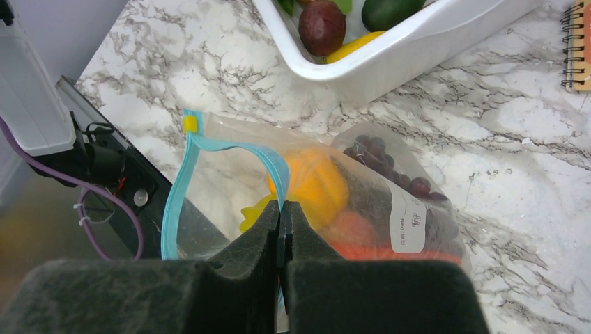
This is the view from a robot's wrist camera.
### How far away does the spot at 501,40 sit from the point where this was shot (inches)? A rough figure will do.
~14 inches

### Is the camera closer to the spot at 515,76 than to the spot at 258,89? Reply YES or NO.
YES

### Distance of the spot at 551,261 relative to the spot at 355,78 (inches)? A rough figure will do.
~10 inches

